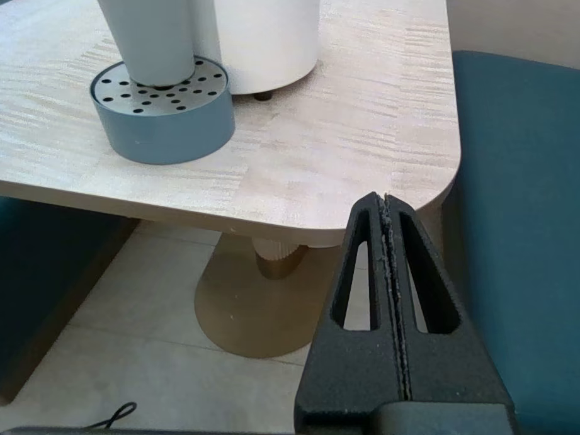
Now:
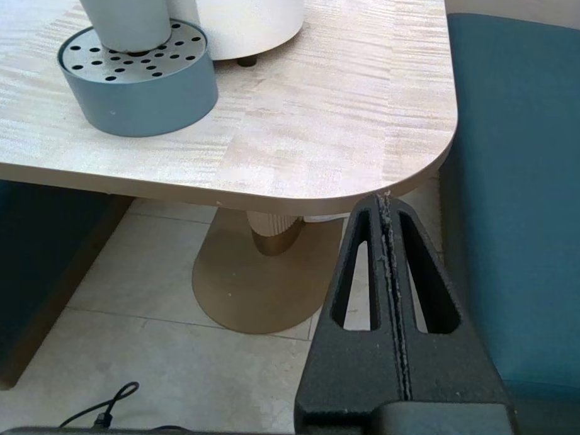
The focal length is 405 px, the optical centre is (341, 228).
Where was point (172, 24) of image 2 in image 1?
[195, 61]
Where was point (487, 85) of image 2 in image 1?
[490, 121]
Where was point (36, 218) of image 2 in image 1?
[46, 234]
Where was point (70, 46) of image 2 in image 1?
[101, 79]
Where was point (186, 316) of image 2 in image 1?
[187, 337]
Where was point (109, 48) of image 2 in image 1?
[137, 82]
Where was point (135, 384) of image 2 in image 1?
[133, 405]
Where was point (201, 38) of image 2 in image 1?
[222, 75]
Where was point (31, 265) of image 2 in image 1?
[38, 281]
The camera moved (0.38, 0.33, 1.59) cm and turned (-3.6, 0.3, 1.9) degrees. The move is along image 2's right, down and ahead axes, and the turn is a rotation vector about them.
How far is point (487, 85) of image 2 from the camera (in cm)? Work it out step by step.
In image 1: (490, 121)
Lens distortion: small
Without the rotation = (490, 121) rotated by (3.6, -0.3, -1.9) degrees = (486, 89)
Parallax in y = 89 - 85 = 4 px, too small to triangulate
Depth ≈ 96.4 cm
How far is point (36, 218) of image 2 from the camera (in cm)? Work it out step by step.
In image 1: (46, 234)
Lens distortion: small
Without the rotation = (46, 234) rotated by (3.6, -0.3, -1.9) degrees = (43, 218)
Parallax in x = 43 - 36 = 7 px, too small to triangulate
Depth ≈ 87.1 cm
